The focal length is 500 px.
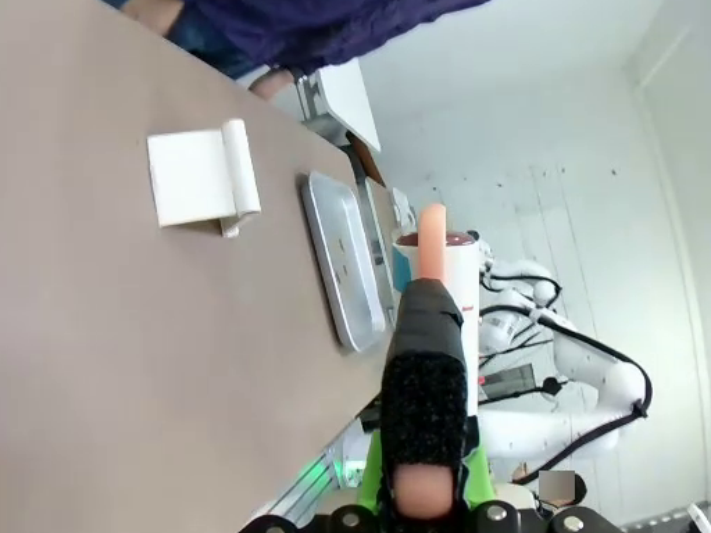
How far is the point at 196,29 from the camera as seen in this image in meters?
0.74

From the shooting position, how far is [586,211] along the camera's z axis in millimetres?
3541

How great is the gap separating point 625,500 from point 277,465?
401.0 centimetres

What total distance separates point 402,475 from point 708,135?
3212 millimetres

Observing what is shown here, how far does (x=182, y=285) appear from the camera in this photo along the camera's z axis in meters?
0.52

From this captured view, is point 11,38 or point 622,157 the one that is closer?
point 11,38

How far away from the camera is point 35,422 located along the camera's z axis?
296 mm

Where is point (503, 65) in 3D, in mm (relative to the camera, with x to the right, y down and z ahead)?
(1065, -1489, 3403)

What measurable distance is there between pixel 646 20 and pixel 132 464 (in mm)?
3541

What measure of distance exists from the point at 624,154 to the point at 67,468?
3.99 meters

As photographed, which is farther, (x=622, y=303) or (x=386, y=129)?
(x=386, y=129)

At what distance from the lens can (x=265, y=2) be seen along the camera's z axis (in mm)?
704

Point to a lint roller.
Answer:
(457, 278)

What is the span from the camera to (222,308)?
58.6 cm

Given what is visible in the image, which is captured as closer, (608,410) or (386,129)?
(608,410)

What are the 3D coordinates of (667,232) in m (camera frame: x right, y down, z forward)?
(2.365, -0.289, 3.329)

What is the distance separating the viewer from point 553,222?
11.897ft

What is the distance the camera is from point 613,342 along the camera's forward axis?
3.47 meters
